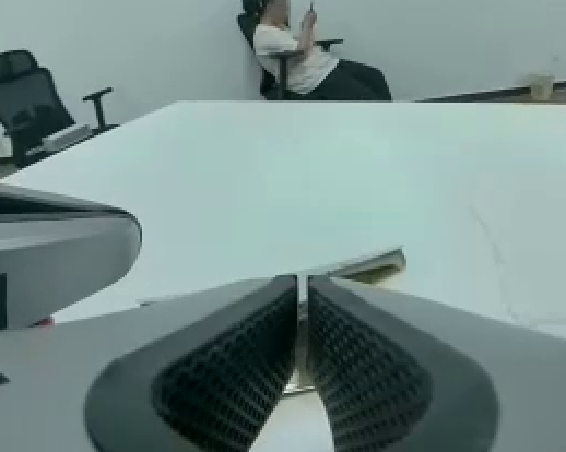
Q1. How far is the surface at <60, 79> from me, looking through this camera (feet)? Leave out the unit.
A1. 7.5

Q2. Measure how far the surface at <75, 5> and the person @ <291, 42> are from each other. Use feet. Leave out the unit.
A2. 5.9

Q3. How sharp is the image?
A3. The image is fairly soft and low in resolution, with blurry details.

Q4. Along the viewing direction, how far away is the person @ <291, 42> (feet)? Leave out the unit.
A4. 6.1

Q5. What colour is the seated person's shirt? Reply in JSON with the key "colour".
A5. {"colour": "white"}

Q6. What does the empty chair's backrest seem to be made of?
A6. Mesh fabric

